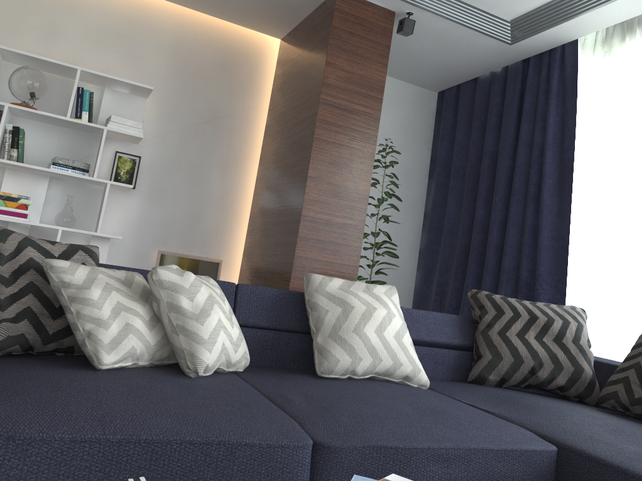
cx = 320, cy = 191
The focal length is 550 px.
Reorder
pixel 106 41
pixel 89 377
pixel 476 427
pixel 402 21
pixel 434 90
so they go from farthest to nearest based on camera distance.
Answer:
pixel 434 90 → pixel 106 41 → pixel 402 21 → pixel 476 427 → pixel 89 377

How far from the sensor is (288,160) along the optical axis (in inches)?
150

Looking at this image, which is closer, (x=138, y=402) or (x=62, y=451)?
(x=62, y=451)

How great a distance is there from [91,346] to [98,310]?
0.40 ft

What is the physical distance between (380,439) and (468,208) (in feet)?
10.8

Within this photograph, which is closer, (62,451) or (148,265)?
(62,451)

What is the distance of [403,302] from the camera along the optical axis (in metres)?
4.90

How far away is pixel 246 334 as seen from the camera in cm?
218

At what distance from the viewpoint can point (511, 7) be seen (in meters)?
3.53

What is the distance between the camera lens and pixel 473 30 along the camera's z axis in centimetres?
391

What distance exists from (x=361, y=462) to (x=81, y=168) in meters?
3.05

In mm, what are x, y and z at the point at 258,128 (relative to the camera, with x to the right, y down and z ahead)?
(-514, -520, 4567)

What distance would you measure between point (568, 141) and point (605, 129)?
0.83 ft

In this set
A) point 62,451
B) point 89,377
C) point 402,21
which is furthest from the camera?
point 402,21

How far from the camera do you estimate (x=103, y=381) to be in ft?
4.75

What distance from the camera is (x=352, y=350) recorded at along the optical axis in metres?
2.08

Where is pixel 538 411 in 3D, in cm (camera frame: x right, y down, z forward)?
(78, 80, 200)

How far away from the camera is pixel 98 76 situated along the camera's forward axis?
382cm

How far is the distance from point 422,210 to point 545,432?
3329 mm

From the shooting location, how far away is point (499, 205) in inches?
164

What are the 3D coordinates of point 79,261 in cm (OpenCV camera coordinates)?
(-82, 24, 189)

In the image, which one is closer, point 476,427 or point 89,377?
point 89,377

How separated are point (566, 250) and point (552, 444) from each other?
212 cm
